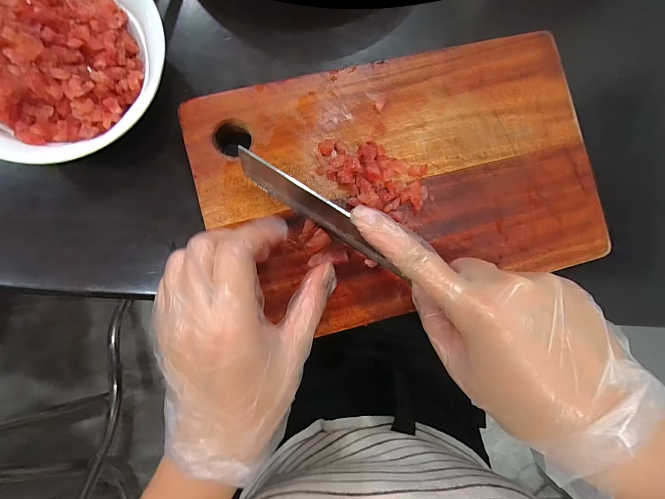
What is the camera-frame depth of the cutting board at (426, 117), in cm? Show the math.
Edge pixels: (205, 229), (581, 136)
Real size across the view ≈ 28.5 cm
Size in the image = √((581 − 205)² + (229 − 136)²) = 387 px
Focal length ≈ 320 px
Distance = focal length × real size ÷ size in the image = 320 × 28.5 ÷ 387 = 23.6 cm
